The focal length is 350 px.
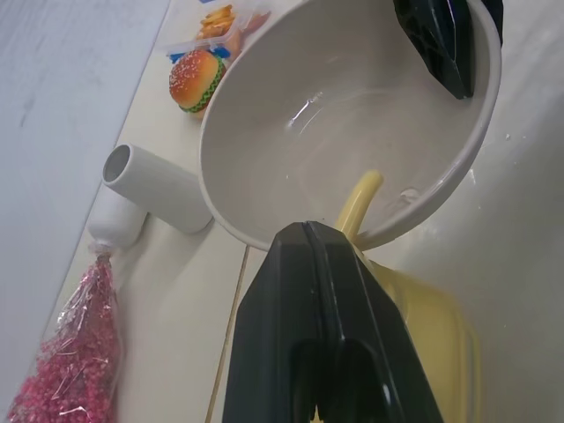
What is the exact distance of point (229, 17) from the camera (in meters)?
0.57

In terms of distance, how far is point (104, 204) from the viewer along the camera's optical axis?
1.587 feet

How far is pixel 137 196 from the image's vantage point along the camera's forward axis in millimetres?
386

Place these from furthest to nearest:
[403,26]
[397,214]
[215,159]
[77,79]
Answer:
[77,79] → [215,159] → [403,26] → [397,214]

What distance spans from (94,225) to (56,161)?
0.22 metres

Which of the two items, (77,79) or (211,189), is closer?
(211,189)

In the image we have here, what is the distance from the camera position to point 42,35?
23.63 inches

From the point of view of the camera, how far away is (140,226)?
501mm

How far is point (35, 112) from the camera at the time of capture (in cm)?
59.5

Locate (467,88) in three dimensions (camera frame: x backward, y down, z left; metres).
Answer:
(-0.136, -0.050, -0.074)

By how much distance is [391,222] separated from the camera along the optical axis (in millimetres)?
114

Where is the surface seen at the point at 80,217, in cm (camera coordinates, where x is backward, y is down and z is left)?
(-64.3, 0.7, 37.3)

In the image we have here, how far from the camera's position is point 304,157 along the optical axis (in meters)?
0.20

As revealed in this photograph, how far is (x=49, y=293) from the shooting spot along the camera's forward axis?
598mm

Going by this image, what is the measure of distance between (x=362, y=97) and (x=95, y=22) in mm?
687

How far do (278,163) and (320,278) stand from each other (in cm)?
14.2

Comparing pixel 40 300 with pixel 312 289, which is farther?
pixel 40 300

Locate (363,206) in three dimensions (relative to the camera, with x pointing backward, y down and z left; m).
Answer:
(-0.112, -0.002, -0.026)

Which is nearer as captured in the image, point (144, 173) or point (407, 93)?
point (407, 93)

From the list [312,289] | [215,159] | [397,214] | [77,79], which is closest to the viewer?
[312,289]

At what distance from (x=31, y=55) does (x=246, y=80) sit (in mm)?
602

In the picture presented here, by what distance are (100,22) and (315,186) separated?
2.309ft

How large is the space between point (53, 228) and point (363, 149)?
0.62m
